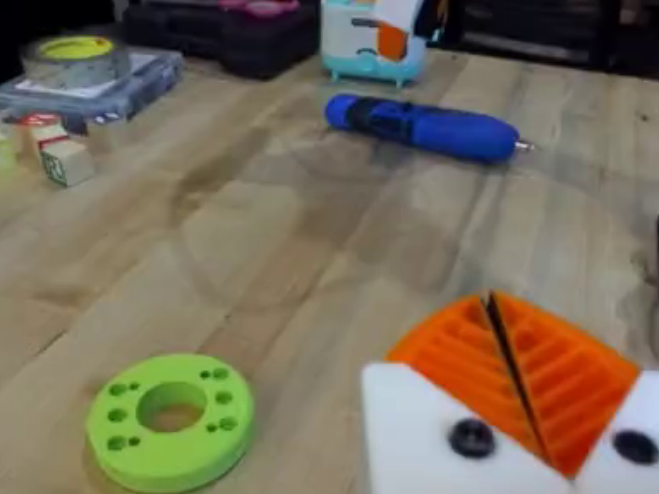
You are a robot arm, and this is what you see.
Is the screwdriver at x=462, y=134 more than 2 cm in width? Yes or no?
Yes
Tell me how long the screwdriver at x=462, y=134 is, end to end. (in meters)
0.224 m
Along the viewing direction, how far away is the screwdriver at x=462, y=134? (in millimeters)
617 mm
